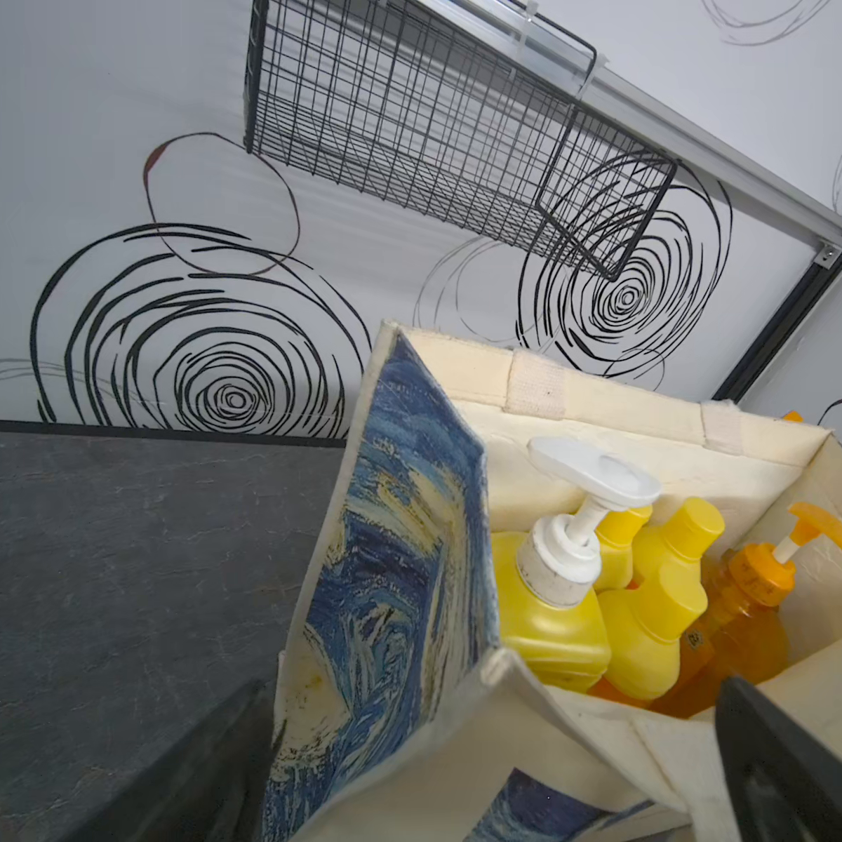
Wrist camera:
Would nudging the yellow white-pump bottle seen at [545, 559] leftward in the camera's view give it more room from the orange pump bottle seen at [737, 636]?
Yes

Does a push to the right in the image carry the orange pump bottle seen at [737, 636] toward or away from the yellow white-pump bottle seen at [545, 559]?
Away from

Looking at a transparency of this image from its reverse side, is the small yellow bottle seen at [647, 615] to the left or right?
Left

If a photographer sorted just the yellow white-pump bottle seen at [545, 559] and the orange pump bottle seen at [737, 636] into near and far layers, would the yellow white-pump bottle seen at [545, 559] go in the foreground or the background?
The foreground

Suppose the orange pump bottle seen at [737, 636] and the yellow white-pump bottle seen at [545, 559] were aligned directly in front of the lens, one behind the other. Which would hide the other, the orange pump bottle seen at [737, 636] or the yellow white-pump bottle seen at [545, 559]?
The yellow white-pump bottle

